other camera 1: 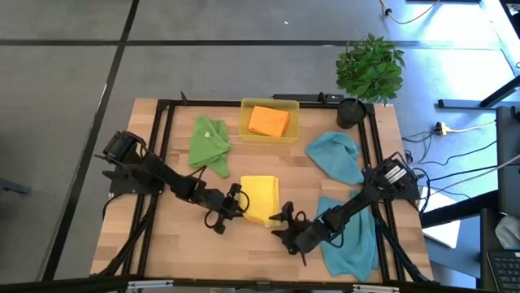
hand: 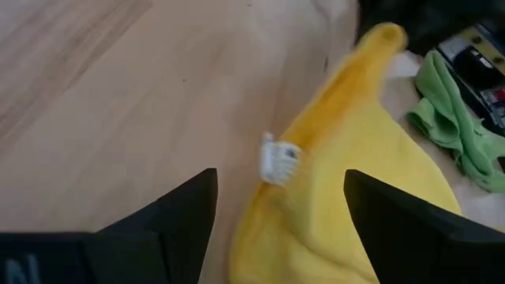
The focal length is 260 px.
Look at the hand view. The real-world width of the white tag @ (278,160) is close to 1.9 cm.
